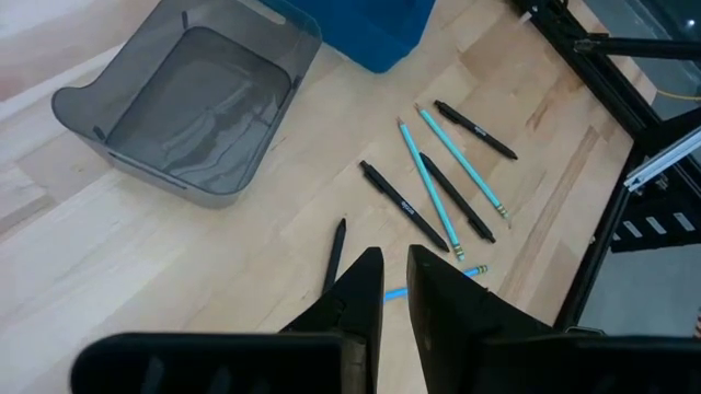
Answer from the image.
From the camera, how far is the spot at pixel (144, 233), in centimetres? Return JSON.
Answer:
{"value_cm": 30.6}
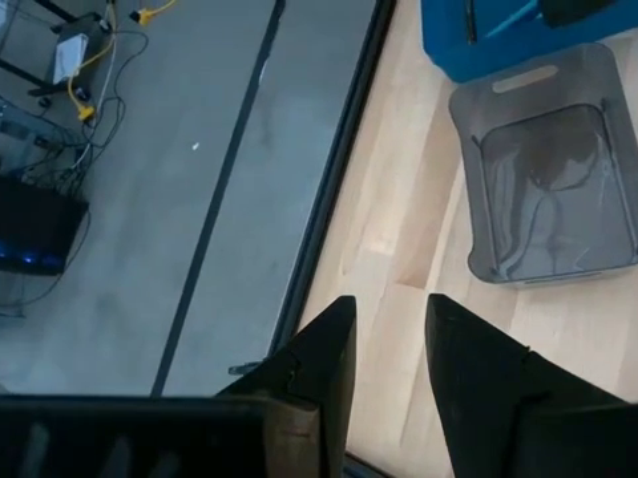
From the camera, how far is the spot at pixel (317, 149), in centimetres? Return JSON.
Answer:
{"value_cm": 180.5}
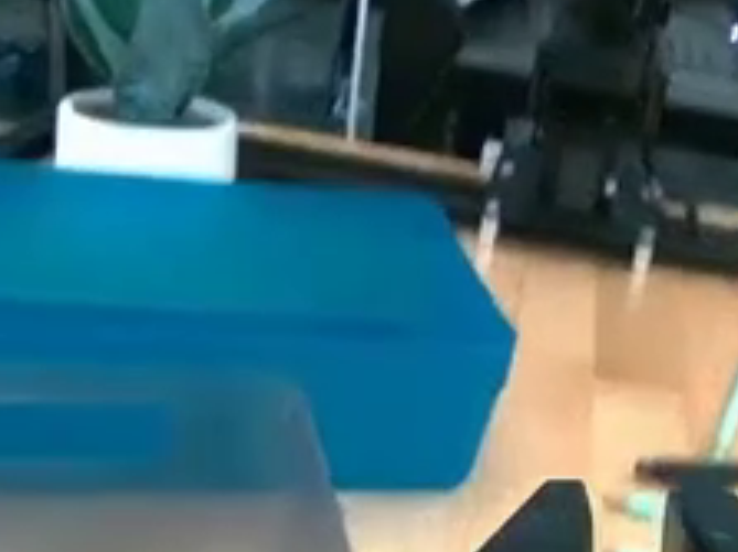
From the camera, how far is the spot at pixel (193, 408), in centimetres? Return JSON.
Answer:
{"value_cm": 33.0}
